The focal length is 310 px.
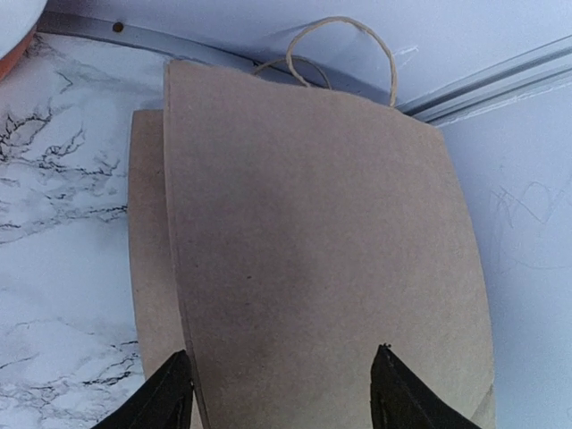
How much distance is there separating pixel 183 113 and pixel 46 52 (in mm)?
143

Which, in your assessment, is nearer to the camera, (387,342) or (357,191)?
(387,342)

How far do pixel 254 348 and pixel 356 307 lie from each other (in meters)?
0.05

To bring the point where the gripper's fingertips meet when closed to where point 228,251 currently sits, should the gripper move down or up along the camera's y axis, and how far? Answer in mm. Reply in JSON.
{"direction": "up", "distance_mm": 38}

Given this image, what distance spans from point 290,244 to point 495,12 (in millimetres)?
268

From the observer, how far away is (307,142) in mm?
145

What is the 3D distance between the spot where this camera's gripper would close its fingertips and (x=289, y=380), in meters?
0.01

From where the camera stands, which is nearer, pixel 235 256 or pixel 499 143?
pixel 235 256

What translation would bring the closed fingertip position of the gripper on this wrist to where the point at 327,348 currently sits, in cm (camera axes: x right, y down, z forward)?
(1.8, 0.2, 2.0)

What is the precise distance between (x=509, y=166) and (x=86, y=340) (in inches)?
15.97

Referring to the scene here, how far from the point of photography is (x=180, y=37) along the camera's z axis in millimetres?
220

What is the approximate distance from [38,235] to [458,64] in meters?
0.39

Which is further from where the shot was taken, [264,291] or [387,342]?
[387,342]

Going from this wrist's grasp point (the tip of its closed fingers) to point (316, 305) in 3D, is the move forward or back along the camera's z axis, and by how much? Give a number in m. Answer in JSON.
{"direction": "forward", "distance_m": 0.024}

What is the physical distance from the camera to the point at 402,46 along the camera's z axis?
9.67 inches

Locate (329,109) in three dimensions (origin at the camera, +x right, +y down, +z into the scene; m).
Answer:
(0.028, -0.057, 0.165)

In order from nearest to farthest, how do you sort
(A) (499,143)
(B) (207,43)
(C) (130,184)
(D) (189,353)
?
(D) (189,353), (C) (130,184), (B) (207,43), (A) (499,143)

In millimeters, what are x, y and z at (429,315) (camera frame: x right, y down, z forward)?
(87, 60, 157)

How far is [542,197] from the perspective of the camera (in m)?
0.24

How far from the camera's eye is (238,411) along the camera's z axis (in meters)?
0.09

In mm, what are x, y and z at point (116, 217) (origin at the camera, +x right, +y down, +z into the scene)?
(-97, 3, 167)

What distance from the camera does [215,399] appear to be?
0.09 meters

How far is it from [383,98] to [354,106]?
193 mm

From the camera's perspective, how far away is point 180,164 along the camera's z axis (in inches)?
4.20

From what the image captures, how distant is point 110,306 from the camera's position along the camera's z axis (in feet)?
0.51

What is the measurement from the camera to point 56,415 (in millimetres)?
119

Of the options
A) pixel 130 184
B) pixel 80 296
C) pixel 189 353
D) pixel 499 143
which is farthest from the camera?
pixel 499 143
